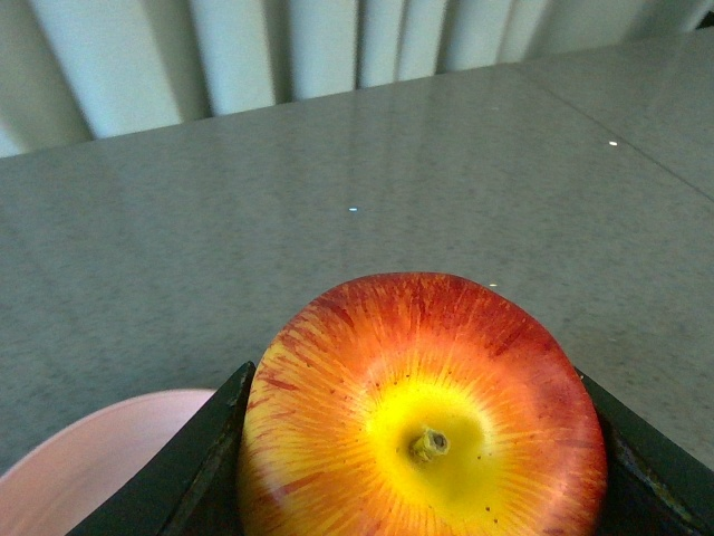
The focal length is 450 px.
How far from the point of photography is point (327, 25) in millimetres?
472

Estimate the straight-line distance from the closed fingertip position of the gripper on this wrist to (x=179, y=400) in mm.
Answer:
194

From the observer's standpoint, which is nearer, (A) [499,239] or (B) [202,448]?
(B) [202,448]

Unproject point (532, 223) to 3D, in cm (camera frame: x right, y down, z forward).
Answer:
(16.5, -4.7, 41.6)

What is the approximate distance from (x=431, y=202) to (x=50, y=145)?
399 mm

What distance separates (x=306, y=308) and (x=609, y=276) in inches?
14.41

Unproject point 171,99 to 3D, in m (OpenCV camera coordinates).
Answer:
(-0.196, -0.184, 0.467)

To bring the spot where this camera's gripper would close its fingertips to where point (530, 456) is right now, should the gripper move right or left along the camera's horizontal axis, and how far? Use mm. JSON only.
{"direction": "right", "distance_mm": 18}

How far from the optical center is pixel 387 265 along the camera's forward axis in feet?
1.218

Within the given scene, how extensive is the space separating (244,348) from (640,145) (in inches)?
20.13

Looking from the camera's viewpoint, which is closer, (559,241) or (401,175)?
(559,241)

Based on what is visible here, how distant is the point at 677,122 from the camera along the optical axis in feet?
1.881

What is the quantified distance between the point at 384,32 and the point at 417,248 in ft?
0.922

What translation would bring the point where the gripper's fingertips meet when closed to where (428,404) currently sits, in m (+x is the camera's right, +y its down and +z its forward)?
(0.003, 0.000, -0.028)

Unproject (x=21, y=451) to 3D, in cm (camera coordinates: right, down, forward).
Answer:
(-19.1, 10.1, 25.2)

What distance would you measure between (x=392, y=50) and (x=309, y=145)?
16.3cm

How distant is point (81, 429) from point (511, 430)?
0.246 meters

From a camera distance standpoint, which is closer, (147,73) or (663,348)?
(663,348)

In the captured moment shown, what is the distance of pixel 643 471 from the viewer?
66 mm

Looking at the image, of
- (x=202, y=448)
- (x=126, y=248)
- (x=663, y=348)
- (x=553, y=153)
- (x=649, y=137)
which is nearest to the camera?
(x=202, y=448)

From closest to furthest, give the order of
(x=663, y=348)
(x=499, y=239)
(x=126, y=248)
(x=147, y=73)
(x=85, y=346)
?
1. (x=85, y=346)
2. (x=663, y=348)
3. (x=126, y=248)
4. (x=499, y=239)
5. (x=147, y=73)

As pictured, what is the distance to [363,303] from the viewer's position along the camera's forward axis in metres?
0.081

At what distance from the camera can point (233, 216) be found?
40.2 cm

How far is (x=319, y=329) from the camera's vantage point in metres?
0.079

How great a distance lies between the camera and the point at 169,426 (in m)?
0.252

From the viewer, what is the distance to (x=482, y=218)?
418 mm

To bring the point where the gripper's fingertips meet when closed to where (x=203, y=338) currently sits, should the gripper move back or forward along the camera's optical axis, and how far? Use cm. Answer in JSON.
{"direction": "forward", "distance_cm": 21.0}
